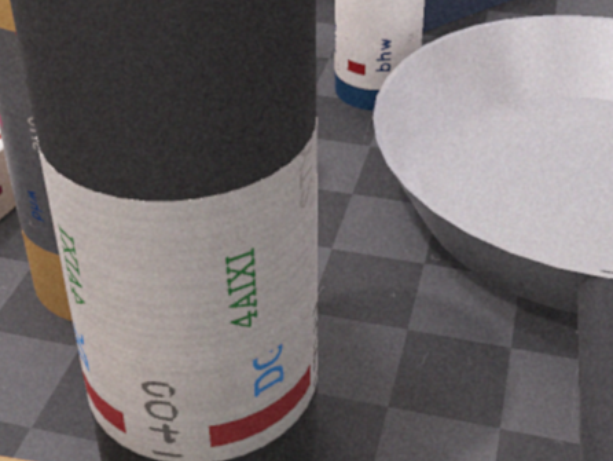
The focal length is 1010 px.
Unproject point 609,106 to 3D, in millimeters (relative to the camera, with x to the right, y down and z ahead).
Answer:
(182, -74, 600)

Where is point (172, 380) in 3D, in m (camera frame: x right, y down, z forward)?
(-0.043, 0.048, 0.331)

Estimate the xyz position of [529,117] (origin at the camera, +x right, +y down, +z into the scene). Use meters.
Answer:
(0.132, -0.067, 0.592)

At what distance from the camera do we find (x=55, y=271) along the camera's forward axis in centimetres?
45.2

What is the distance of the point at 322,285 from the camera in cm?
48.6

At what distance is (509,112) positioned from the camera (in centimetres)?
59.6

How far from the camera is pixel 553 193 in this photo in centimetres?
53.4

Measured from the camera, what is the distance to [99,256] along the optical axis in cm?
30.5

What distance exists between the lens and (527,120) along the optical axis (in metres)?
0.589

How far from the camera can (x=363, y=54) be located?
584 mm

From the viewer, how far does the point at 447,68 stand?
22.98 inches

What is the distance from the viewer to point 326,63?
0.651 m
